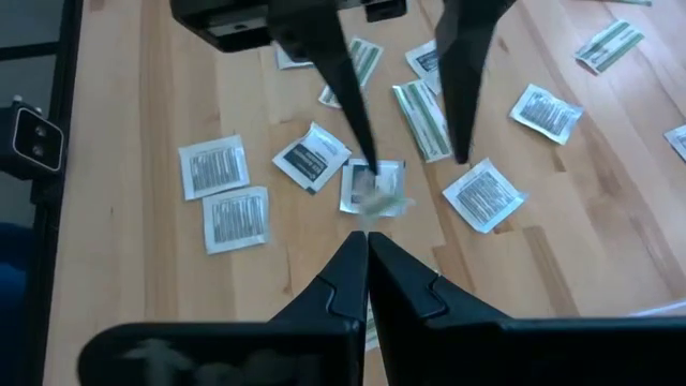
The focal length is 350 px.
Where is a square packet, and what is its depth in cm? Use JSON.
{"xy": [313, 157], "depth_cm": 31.7}
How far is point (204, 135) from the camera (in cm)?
32.6
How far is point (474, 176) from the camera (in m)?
0.31
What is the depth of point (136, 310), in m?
0.27
